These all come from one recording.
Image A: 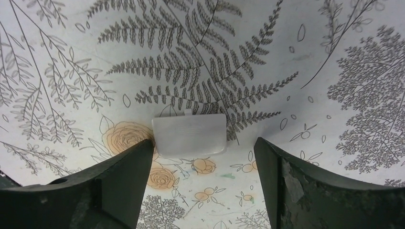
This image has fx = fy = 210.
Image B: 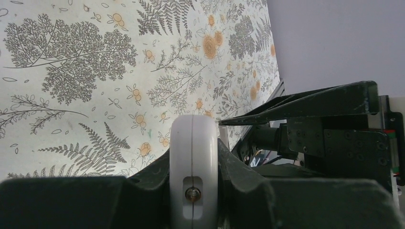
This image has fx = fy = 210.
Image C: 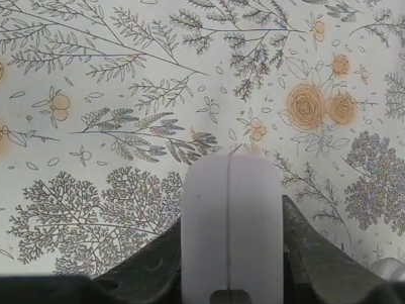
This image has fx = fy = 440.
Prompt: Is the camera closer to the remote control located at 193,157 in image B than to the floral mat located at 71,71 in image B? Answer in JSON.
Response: {"estimate": true}

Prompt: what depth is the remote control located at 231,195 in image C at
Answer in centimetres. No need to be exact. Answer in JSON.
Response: {"estimate_cm": 7}

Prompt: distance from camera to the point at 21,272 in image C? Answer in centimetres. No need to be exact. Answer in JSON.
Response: {"estimate_cm": 27}

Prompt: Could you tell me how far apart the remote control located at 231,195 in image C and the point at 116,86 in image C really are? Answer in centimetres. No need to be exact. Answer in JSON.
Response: {"estimate_cm": 24}

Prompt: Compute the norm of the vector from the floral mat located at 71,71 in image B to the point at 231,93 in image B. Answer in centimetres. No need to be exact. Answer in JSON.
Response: {"estimate_cm": 33}

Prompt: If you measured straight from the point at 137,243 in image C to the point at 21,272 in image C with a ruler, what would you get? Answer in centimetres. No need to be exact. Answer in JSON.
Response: {"estimate_cm": 7}

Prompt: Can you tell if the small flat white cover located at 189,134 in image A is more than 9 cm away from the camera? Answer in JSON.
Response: {"estimate": true}

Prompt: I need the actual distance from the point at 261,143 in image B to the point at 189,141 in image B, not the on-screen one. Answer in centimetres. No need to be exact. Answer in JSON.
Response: {"estimate_cm": 50}

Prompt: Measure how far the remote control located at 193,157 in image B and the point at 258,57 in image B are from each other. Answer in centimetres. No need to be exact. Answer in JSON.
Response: {"estimate_cm": 58}

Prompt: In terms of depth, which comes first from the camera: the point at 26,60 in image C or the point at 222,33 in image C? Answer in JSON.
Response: {"estimate": "point at 26,60 in image C"}

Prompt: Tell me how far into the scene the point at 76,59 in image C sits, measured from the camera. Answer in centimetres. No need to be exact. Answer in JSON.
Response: {"estimate_cm": 29}

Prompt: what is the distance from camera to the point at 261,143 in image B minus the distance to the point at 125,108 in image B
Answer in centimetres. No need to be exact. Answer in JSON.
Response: {"estimate_cm": 28}

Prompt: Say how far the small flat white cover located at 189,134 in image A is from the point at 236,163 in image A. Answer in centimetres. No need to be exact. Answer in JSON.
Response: {"estimate_cm": 5}

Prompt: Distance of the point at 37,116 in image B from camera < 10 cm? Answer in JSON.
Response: {"estimate": false}

